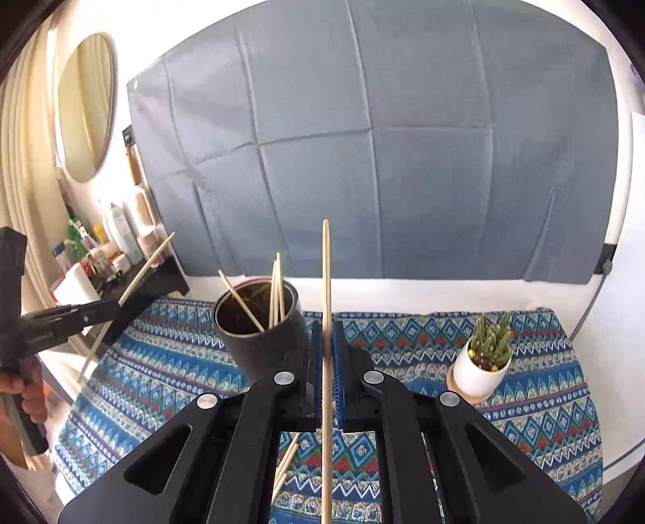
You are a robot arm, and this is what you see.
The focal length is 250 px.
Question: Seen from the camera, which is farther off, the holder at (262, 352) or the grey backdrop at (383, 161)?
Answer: The grey backdrop.

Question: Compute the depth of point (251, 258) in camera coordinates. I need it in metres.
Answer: 0.580 m.

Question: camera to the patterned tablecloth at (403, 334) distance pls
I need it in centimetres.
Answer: 39.9 cm.

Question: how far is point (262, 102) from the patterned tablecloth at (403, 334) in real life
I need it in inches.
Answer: 18.9 in.

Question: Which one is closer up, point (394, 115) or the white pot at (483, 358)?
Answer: The white pot at (483, 358).

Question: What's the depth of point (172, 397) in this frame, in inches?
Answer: 13.3 in.

